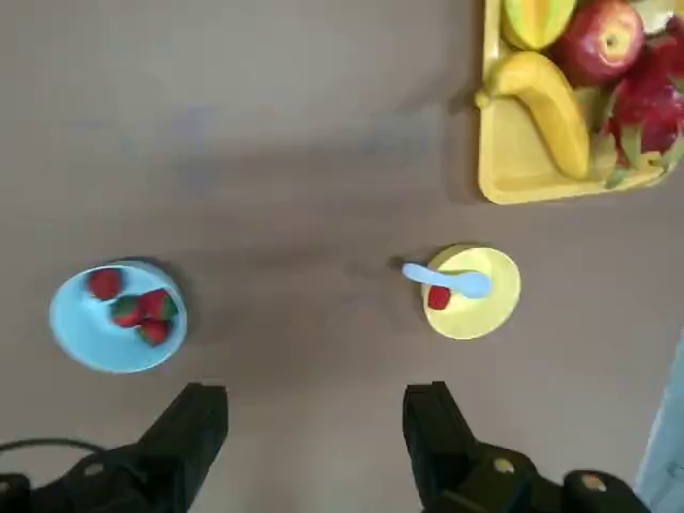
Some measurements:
Looking through the camera, the spot at pixel (153, 191) is about forty-one centimetres away.
The depth of the spot at pixel (197, 377) is fifty centimetres.
The spot at pixel (595, 79) has a depth from the camera of forty-one centimetres.
The range from the camera to the spot at pixel (416, 144) is forty-five centimetres.
The z-distance from the camera to the spot at pixel (615, 444) is seventy-one centimetres.
In the real scene, the spot at pixel (153, 191) and the spot at pixel (197, 377) are separated by twenty-three centimetres, point to point.
The estimated distance from the spot at pixel (615, 444) to the spot at pixel (228, 184) is seventy-six centimetres.
